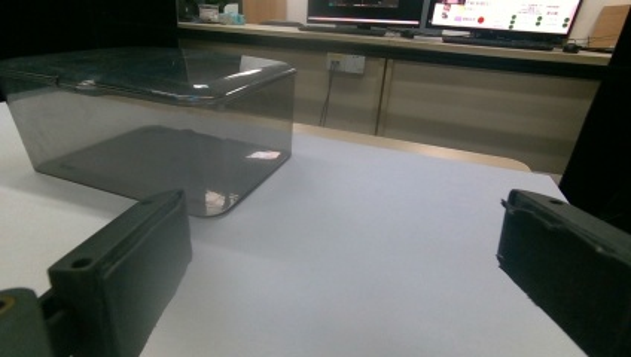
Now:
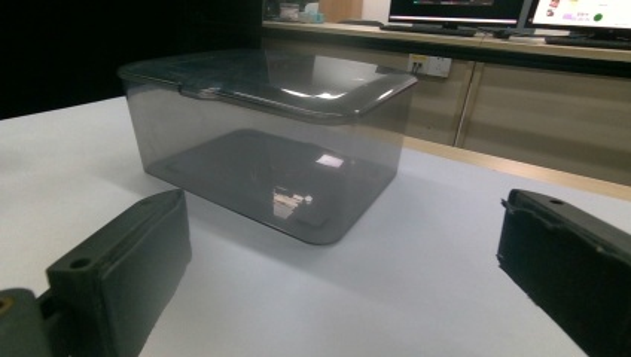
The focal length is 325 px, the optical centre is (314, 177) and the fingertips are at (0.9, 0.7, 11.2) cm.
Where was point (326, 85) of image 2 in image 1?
[202, 73]
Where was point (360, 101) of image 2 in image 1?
[232, 86]
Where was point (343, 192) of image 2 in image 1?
[225, 169]
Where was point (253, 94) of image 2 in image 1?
[129, 83]
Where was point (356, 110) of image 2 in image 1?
[227, 93]
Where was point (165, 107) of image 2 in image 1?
[48, 103]
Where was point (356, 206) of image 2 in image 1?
[242, 182]
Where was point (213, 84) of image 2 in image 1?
[91, 76]
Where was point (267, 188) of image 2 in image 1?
[165, 175]
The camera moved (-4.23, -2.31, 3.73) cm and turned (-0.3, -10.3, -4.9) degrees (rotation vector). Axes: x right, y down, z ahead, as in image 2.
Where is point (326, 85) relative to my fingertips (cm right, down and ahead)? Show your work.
Match in image 1: (202, 73)
Lens distortion: small
Corrected for the turn = (202, 73) rotated by (0.3, 10.3, 4.9) degrees = (273, 69)
Disparity in x = 273 − 326 = -53 px
Pixels from centre = 273 − 314 = -41 px
Depth = (focal length × move right − pixels from centre × move ahead) / disparity = (325 × (-4.23) − (-41) × 3.73) / (-53) = (-1374.75 − (-152.93)) / (-53) = -1221.82 / (-53) = 23.1 cm
Right of the camera = (x − centre x) × depth / focal length = (326 − 314) × 23.1 / 325 = 0.9 cm
Down from the camera = (y − centre y) × depth / focal length = (85 − 177) × 23.1 / 325 = -6.5 cm
From the fingertips = (right, down, depth) − fingertips = (0.9, -6.5, 23.1) − (0.9, 0.7, 11.2) = (0.0, -7.2, 11.9) cm
Between the fingers? no
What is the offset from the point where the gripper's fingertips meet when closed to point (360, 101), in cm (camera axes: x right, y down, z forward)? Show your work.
Match in image 1: (232, 86)
Lens distortion: small
Corrected for the turn = (232, 86) rotated by (0.3, 10.3, 4.9) degrees = (300, 83)
Disparity in x = 300 − 360 = -60 px
Pixels from centre = 300 − 314 = -14 px
Depth = (focal length × move right − pixels from centre × move ahead) / disparity = (325 × (-4.23) − (-14) × 3.73) / (-60) = (-1374.75 − (-52.22)) / (-60) = -1322.53 / (-60) = 22.0 cm
Right of the camera = (x − centre x) × depth / focal length = (360 − 314) × 22.0 / 325 = 3.1 cm
Down from the camera = (y − centre y) × depth / focal length = (101 − 177) × 22.0 / 325 = -5.1 cm
From the fingertips = (right, down, depth) − fingertips = (3.1, -5.1, 22.0) − (0.9, 0.7, 11.2) = (2.2, -5.8, 10.8) cm
Between the fingers? no
